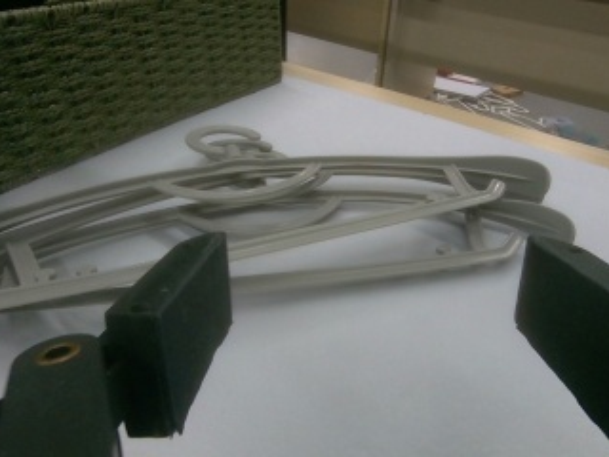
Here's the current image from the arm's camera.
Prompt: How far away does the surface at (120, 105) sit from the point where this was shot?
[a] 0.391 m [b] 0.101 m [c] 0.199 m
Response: [a] 0.391 m

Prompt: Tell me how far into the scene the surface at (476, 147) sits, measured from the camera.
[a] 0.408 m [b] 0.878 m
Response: [a] 0.408 m

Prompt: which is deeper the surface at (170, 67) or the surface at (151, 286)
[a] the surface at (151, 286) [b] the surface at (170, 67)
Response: [b] the surface at (170, 67)

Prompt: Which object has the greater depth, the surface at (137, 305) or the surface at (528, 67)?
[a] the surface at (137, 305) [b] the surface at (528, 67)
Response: [b] the surface at (528, 67)

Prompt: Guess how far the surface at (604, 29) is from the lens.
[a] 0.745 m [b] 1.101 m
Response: [b] 1.101 m

